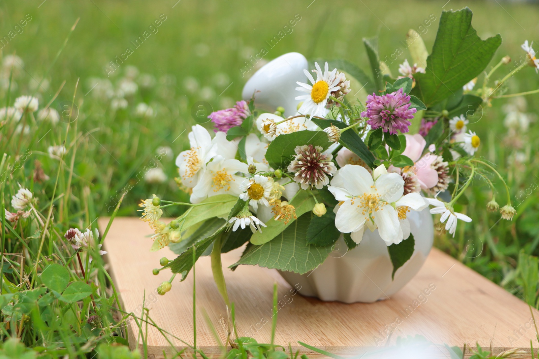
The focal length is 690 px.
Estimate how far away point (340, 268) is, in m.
0.397
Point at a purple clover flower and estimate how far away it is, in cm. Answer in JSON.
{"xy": [389, 112], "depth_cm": 34.0}
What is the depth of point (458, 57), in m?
0.395
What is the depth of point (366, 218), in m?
0.352
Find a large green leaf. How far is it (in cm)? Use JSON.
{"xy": [287, 250], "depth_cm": 37.5}
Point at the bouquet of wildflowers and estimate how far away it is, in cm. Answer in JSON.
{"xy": [339, 158], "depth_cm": 38.5}
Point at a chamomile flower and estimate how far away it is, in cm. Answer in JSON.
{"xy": [318, 91], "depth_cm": 35.4}
